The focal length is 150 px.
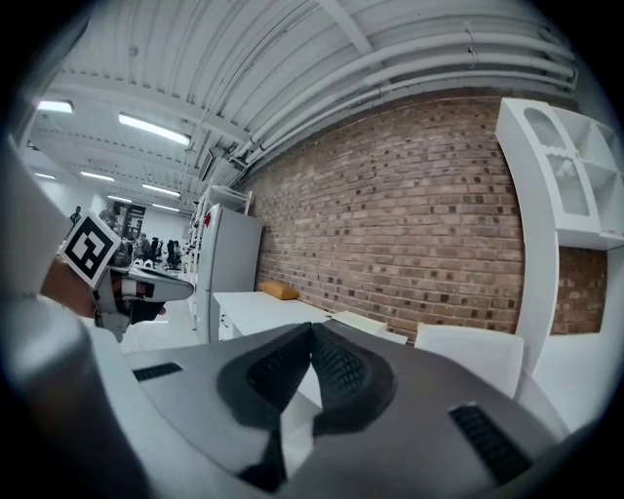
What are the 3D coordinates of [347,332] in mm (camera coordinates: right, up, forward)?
(23, -55, 88)

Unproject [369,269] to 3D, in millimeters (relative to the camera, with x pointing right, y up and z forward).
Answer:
(352, -120, 874)

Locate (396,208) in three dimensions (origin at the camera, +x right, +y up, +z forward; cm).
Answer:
(51.3, 25.9, 80.9)

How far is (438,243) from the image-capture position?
63.8 centimetres

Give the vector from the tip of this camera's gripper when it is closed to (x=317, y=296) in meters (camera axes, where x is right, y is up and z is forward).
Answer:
(0.045, -0.305, 0.989)

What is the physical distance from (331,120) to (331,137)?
0.951ft

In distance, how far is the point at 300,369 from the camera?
0.091 meters

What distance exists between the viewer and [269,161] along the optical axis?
6.656 feet

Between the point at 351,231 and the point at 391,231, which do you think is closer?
the point at 391,231

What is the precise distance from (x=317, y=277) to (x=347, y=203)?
608 millimetres

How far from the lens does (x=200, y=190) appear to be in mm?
3830

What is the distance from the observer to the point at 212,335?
1.201m

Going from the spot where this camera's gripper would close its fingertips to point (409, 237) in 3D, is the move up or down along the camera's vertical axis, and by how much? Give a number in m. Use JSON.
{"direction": "up", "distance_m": 0.126}

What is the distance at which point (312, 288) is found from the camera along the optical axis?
1136 mm

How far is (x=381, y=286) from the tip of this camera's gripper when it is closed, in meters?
0.830

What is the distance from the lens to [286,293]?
1135 millimetres

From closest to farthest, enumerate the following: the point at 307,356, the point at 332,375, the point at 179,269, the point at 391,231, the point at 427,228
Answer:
the point at 332,375 < the point at 307,356 < the point at 427,228 < the point at 391,231 < the point at 179,269

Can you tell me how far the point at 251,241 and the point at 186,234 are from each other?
5.204 meters

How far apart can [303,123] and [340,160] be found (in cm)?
74.9

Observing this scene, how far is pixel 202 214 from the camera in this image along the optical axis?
5.085 ft

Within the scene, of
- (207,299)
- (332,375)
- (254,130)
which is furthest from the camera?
(254,130)

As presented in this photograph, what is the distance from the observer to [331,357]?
3.14 inches

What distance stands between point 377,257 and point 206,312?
62.56 inches

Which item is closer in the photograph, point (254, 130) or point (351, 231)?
point (351, 231)

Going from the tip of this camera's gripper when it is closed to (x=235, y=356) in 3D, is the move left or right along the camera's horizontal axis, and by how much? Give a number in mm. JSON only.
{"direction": "left", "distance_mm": 29}

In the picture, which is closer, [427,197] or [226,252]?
[427,197]

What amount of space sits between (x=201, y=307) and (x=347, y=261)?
156.9 cm
